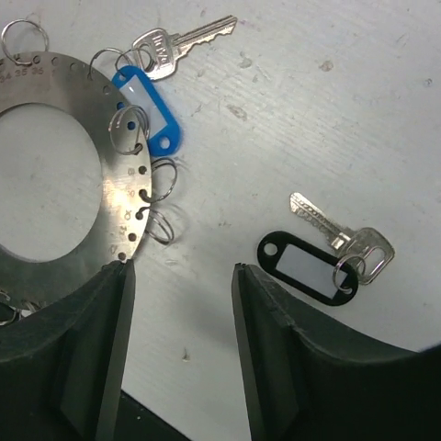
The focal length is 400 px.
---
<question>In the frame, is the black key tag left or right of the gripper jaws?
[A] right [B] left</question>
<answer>[A] right</answer>
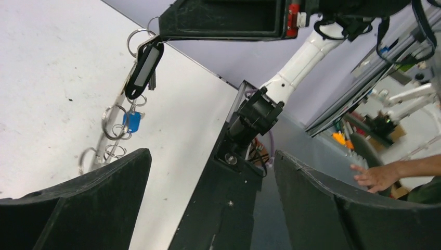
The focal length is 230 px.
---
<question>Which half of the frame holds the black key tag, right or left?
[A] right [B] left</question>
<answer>[B] left</answer>
